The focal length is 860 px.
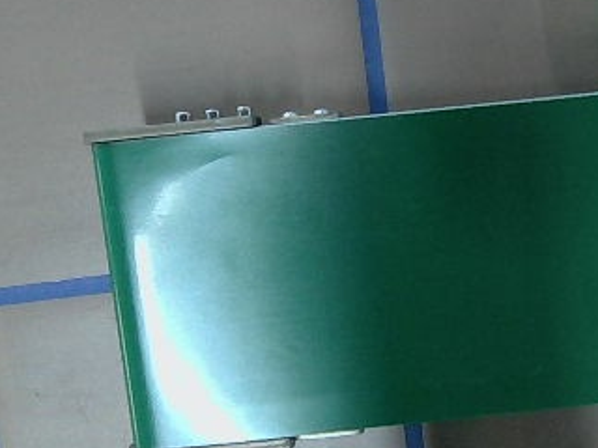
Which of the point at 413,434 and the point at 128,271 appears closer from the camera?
the point at 128,271

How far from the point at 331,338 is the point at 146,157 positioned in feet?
0.395

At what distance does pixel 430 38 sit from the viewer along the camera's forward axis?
46.5cm

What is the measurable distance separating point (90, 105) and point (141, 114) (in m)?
0.027

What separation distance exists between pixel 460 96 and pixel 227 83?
0.416 ft

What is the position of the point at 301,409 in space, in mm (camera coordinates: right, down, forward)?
(1, 89, 414)

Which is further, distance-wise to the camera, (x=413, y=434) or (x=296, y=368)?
(x=413, y=434)

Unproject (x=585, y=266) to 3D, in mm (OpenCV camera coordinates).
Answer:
(135, 20, 396)

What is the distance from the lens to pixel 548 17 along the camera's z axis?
458 millimetres

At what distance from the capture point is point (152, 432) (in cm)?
42.2

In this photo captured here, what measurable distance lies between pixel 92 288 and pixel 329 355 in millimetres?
155

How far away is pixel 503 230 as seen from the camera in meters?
0.398

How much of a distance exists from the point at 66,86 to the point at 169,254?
130 millimetres

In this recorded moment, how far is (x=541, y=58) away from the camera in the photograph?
0.461m

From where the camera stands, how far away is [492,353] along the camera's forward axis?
404 mm

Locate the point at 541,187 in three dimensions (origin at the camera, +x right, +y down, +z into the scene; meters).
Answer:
(0.113, -0.017, 0.394)

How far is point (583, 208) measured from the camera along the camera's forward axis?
394 mm

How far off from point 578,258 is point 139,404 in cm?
22.0

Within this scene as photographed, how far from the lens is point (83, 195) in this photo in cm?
48.8

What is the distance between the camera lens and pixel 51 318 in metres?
0.497
